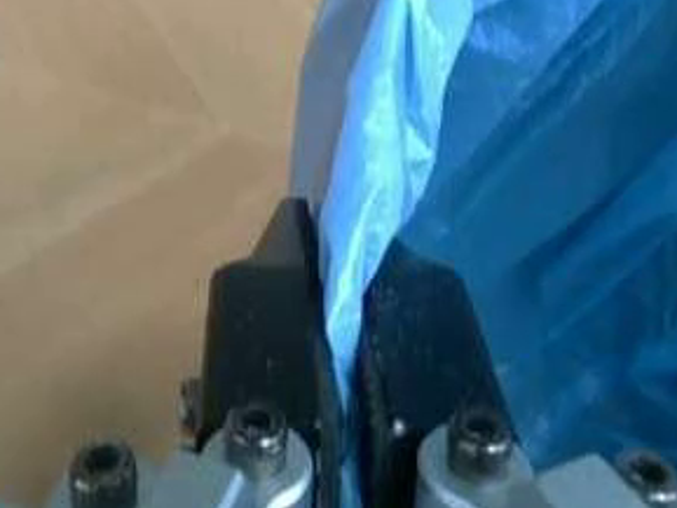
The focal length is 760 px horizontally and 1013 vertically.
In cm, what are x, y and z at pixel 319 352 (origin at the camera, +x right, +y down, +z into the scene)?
(-0.3, 1.0, 10.7)

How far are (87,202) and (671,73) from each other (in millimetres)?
451

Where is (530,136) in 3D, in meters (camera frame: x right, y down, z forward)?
(0.050, -0.023, 0.205)

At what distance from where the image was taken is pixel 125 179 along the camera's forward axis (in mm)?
583

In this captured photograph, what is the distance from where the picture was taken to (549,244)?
22.5cm

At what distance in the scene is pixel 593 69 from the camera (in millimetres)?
197

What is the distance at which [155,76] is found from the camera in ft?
2.101

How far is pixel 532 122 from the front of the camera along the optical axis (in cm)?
20.3

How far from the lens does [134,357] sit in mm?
517

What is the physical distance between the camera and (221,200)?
0.601m

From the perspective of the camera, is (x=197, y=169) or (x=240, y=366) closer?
(x=240, y=366)

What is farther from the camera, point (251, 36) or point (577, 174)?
point (251, 36)

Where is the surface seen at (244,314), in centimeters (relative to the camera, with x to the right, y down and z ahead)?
(-1.4, 0.7, 11.1)

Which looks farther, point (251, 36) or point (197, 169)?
point (251, 36)

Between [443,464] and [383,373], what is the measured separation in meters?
0.013

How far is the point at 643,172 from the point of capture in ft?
0.711

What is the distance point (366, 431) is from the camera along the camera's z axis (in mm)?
104

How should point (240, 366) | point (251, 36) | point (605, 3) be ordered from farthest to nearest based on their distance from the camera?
1. point (251, 36)
2. point (605, 3)
3. point (240, 366)

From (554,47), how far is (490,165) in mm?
32

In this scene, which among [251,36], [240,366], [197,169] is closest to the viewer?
[240,366]

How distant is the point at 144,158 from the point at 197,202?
0.052 m

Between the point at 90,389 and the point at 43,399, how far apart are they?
0.031 meters

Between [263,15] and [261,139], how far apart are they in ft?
0.392
